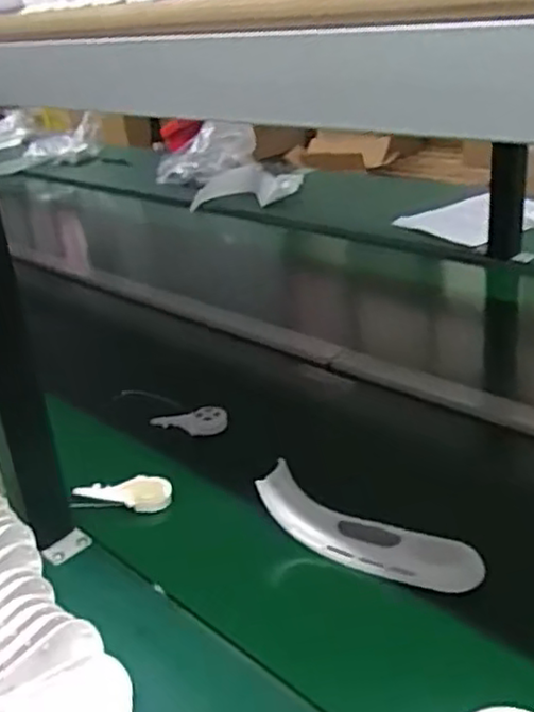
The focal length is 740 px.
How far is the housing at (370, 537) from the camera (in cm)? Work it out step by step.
Endpoints: (255, 482), (479, 586)
Real span ≈ 21.4 cm
Apparent span = √((479 - 255)² + (586 - 482)²) = 247 px
Distance from the camera = focal length · real span / apparent span = 740 · 21.4 / 247 = 64.1 cm
